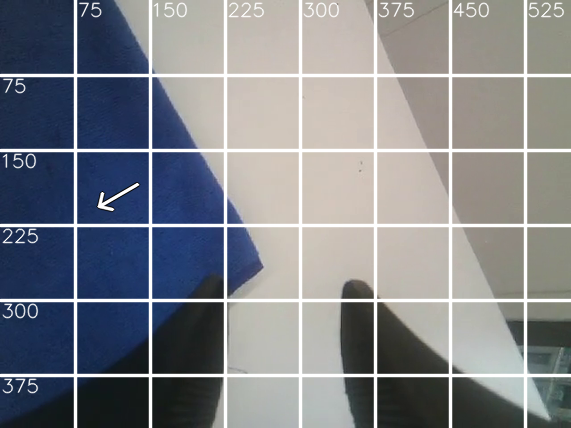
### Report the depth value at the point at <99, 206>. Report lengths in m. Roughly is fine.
~0.16 m

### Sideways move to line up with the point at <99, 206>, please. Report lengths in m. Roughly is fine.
0.07 m to the left

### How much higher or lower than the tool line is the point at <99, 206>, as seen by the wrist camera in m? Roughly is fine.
0.01 m up

